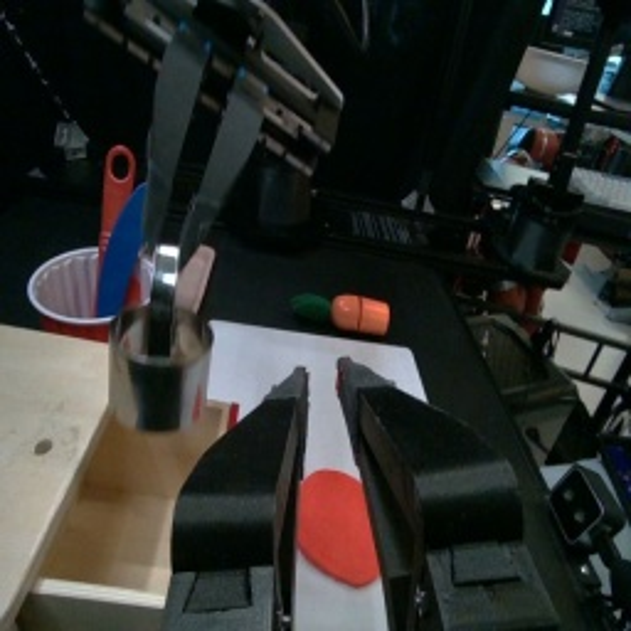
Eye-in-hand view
Assess if the spot at (x=447, y=555) is at a larger distance from the camera than the spot at (x=363, y=385). (Y/N) Answer: N
What's the distance to the spot at (x=252, y=612) from the camera position, in millimetres? Answer: 65
Any idea how far the spot at (x=363, y=385) is from the spot at (x=427, y=550), in millimetres? Answer: 51
